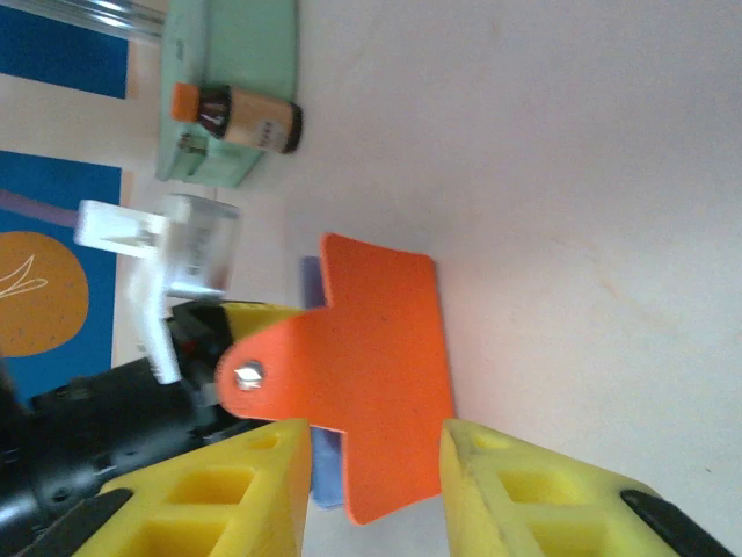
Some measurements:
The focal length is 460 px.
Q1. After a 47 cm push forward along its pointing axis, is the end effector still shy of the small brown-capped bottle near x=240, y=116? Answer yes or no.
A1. no

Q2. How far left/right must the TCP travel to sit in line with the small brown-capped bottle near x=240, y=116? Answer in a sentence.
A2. I need to move sideways to line up with the small brown-capped bottle near x=240, y=116, and the move is 10.5 cm left.

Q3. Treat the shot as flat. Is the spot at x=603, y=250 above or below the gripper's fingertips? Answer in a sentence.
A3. In the shot, the spot at x=603, y=250 is above the gripper's fingertips.

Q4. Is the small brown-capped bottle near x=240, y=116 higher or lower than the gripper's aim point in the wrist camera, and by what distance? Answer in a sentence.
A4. To line the gripper up with the small brown-capped bottle near x=240, y=116 in its own frame, it must move 2.6 cm up.

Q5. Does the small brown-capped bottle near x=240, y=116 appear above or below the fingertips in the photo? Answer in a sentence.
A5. In the photo, the small brown-capped bottle near x=240, y=116 is above the fingertips.

